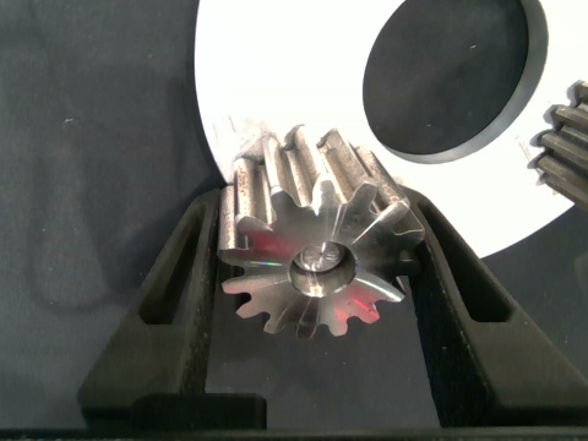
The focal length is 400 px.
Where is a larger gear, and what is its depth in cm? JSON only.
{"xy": [320, 233], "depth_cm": 9.2}
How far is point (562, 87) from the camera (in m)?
0.11
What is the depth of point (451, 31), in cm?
11.0
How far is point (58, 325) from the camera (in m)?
0.14
